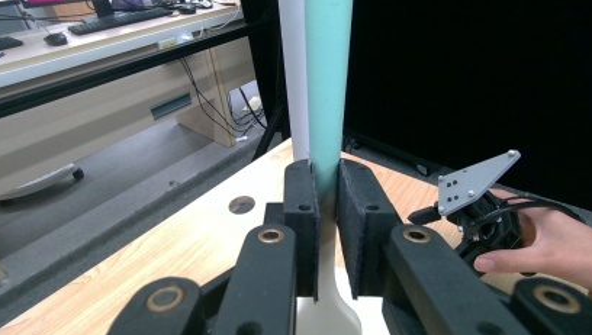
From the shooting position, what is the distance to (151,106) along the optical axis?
1.472 m

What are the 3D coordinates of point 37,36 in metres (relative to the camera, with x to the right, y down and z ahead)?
(-1.070, -0.539, 1.282)

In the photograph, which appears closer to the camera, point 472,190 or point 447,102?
point 472,190

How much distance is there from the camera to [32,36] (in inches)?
50.63

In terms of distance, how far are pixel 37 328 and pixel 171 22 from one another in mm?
1349

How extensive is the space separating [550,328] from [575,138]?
1.219 metres

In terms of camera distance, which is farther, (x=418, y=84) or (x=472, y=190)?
(x=418, y=84)

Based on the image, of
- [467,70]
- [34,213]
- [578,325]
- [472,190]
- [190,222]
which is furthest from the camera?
[34,213]

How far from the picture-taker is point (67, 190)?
5.440 ft

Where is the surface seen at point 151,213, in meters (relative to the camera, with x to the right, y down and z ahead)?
(-0.681, 0.219, 1.473)

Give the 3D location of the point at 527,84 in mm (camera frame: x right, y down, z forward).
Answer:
(704, -252, 958)

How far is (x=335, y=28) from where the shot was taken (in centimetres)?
7.4

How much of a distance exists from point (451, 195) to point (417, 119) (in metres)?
1.012

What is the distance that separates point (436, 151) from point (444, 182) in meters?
1.027

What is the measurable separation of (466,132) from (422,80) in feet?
0.824

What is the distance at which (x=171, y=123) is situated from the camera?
2202 millimetres

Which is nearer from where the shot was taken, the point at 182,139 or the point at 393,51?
the point at 393,51

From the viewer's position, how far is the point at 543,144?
1017 mm

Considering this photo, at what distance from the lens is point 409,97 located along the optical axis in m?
1.240

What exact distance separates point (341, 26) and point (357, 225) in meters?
0.048

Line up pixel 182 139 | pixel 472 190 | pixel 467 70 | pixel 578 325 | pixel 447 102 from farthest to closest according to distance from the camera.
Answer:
pixel 182 139, pixel 447 102, pixel 467 70, pixel 472 190, pixel 578 325

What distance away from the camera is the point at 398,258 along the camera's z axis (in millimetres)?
66

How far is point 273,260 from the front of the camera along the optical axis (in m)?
0.062
